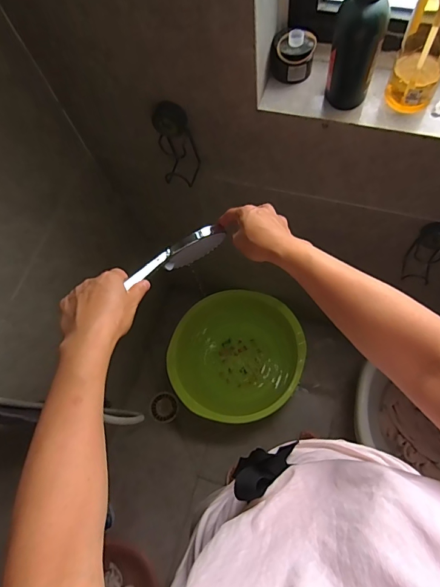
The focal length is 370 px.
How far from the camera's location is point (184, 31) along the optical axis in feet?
1.679

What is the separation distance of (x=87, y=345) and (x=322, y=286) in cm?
24.0

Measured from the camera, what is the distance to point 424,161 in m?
0.575

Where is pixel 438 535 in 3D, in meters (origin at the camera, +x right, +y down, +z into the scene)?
(0.132, 0.146, 0.218)

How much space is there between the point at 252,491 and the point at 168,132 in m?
0.588

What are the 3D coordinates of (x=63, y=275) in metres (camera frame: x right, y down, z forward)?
(-0.359, -0.041, 0.872)

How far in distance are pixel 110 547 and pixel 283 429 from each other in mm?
657

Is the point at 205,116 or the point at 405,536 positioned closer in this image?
the point at 405,536

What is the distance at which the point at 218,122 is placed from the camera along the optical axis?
0.648 m

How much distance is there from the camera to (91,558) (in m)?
0.287

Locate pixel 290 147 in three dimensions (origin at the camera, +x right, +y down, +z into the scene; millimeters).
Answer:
(123, -256, 645)

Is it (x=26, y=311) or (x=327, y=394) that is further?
(x=327, y=394)

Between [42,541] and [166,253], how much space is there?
328 millimetres

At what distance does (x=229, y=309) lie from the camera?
1.407m

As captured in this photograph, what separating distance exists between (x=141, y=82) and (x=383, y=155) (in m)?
0.412

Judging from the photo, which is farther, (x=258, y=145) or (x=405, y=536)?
(x=258, y=145)

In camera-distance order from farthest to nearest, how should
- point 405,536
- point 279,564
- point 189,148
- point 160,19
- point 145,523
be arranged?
point 145,523 → point 189,148 → point 160,19 → point 279,564 → point 405,536

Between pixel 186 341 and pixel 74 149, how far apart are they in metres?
0.712

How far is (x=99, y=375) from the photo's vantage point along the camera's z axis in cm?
35.3

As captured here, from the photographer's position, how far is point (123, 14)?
513mm

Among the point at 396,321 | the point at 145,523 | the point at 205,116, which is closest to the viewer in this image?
the point at 396,321

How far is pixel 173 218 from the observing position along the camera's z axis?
977 millimetres

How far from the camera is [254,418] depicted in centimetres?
121.2
